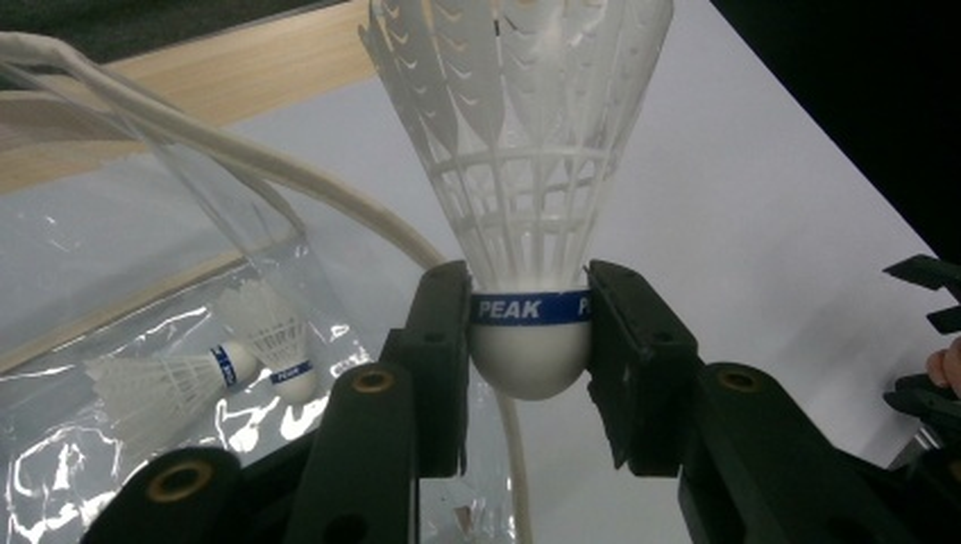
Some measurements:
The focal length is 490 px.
Operator: is the white shuttlecock located at [259, 316] thinner than 3.2 inches across
Robot: yes
Operator: Checking: how far is the white shuttlecock located at [259, 316] from my camera right now? (in inches)
Robot: 12.0
Operator: How long is the white shuttlecock located at [259, 316], measured along its longest visible side? (in inches)
Robot: 3.4
